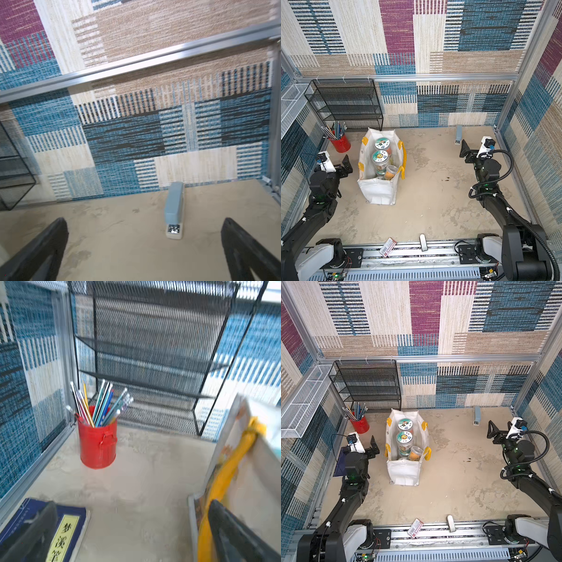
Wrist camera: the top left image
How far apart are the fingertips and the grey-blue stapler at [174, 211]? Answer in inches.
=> Roughly 11.4 inches.
